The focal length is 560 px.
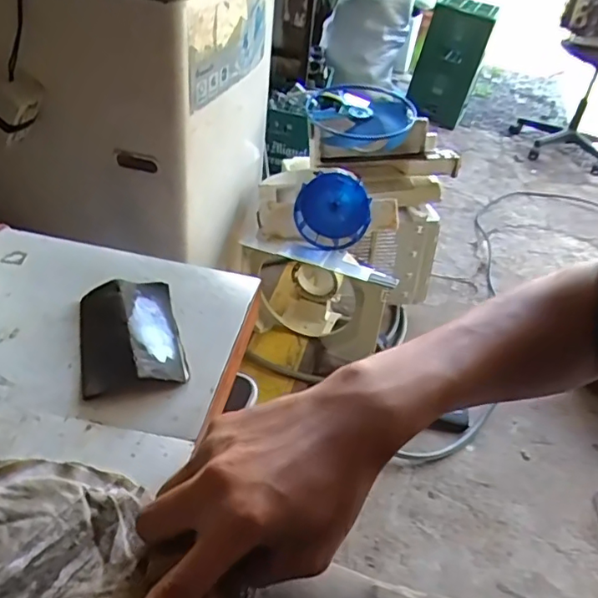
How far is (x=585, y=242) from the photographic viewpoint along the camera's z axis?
207.1 centimetres

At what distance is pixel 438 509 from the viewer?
118.3cm

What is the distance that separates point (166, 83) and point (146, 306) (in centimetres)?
59.0

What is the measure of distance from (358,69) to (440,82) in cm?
38.7

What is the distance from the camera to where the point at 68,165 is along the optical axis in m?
1.046

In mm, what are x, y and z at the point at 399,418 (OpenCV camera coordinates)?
(59, 70, 329)

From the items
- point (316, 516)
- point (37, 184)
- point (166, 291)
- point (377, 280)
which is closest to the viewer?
point (316, 516)

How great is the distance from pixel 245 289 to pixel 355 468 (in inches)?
9.21

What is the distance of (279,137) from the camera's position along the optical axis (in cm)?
199.8

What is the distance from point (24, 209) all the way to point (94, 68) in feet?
1.189

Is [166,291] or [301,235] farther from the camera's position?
[301,235]

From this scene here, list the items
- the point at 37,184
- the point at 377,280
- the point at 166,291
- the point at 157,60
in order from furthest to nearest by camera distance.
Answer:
the point at 377,280
the point at 37,184
the point at 157,60
the point at 166,291

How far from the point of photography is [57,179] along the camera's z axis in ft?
3.486

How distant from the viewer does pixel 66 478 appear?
349mm

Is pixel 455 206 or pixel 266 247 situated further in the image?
pixel 455 206

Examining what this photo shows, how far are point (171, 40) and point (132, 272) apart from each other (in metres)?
0.528

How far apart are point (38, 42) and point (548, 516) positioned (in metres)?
1.337

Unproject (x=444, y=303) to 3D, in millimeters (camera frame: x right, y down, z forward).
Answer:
(439, 14, 1687)

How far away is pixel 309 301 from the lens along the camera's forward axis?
4.980ft

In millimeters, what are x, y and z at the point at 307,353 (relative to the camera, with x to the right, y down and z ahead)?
(23, 142, 1454)

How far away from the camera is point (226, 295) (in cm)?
49.7

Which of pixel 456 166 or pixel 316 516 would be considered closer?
pixel 316 516

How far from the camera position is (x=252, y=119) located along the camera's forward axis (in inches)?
53.01
